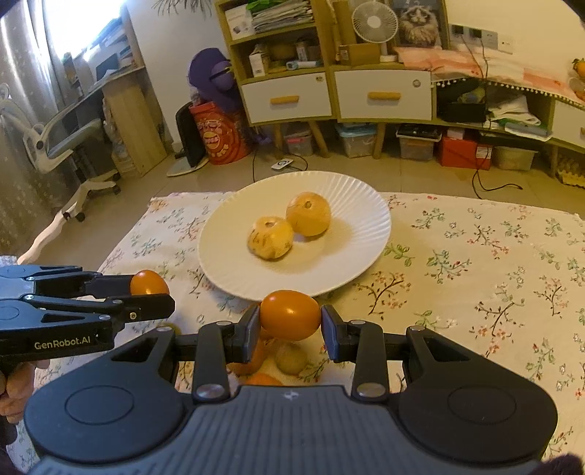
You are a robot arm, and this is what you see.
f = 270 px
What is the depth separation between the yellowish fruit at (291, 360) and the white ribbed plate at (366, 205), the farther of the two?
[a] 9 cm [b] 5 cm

a

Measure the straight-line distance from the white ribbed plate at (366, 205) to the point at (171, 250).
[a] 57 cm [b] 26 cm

b

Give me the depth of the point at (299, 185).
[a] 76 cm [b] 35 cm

b

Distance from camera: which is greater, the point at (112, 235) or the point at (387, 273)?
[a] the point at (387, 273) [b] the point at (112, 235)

b

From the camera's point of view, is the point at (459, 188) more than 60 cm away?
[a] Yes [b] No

a

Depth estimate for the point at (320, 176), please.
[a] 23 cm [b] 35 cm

b

